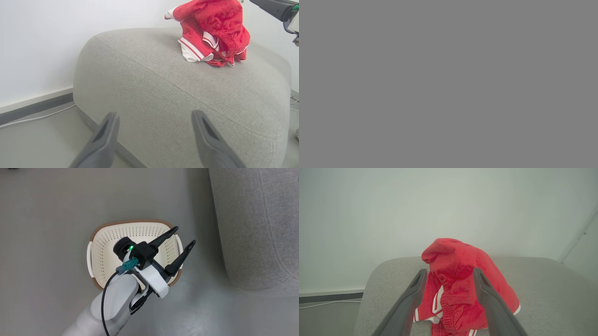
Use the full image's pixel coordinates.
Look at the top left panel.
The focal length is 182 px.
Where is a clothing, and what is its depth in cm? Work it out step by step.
Pixel: (215, 24)
Endpoints: (181, 46), (242, 17)
Apparent span = √((242 - 181)² + (46 - 17)²) = 68 px
Real span ≈ 15.3 cm
Depth = focal length × real span / apparent span = 182 × 15.3 / 68 = 40.9 cm
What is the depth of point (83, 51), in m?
0.498
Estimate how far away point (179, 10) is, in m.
0.458
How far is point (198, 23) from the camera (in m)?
0.452
